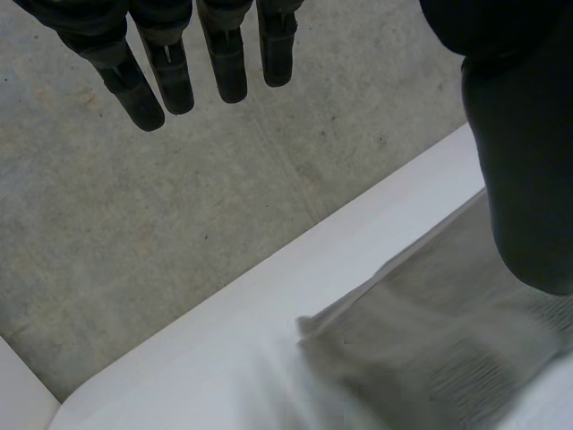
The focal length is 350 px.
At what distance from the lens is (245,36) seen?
66.1 cm

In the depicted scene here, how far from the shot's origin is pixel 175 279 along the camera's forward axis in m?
0.650

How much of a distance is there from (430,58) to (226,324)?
0.714m

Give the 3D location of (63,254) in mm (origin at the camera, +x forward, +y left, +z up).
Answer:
(591, 380, -63)

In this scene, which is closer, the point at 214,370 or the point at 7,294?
the point at 214,370

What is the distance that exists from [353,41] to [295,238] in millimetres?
427

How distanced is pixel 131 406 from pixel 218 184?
0.380 m

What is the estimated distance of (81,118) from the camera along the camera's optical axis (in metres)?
0.587

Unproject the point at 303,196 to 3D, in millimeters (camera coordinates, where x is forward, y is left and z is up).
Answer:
(716, -32, 43)

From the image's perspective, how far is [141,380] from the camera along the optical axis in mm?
492

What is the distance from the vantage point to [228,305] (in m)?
0.568

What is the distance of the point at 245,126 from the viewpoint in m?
0.672

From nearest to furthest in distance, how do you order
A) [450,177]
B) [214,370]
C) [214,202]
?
[214,370]
[450,177]
[214,202]

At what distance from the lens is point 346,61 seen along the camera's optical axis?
0.726 meters

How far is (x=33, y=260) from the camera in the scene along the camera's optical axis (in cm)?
57.8

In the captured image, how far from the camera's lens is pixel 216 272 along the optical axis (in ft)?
2.205

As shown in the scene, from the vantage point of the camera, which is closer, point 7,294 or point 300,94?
point 7,294

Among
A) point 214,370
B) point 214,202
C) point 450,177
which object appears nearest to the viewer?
point 214,370

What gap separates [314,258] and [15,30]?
595mm

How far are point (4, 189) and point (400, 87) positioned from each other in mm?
773

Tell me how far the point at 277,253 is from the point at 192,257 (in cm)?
15.9

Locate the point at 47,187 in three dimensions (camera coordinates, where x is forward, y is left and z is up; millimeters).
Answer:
(578, 398, 50)

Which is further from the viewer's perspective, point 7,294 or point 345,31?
point 345,31
